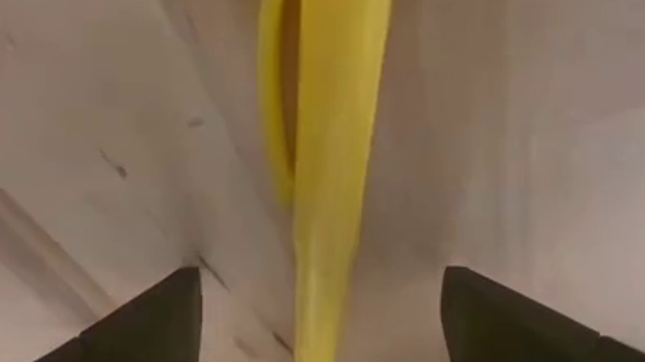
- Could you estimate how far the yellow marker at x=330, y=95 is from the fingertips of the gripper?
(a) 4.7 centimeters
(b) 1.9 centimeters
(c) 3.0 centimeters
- (a)
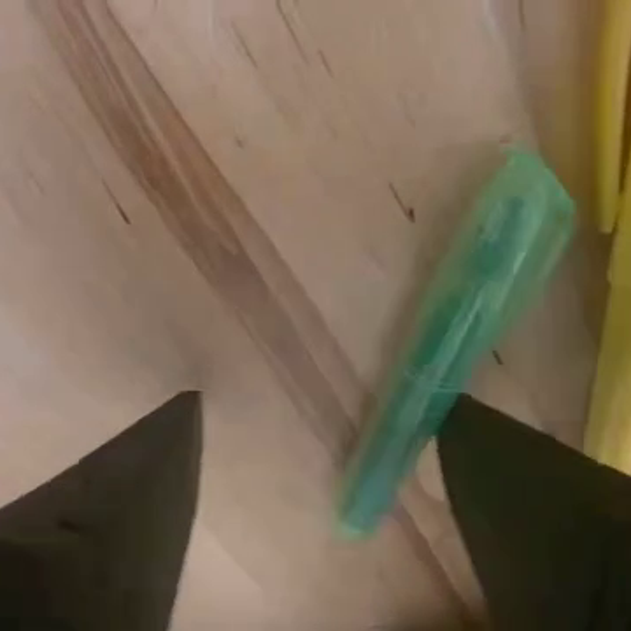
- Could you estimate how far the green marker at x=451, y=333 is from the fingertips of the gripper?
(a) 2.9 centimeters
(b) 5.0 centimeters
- (a)
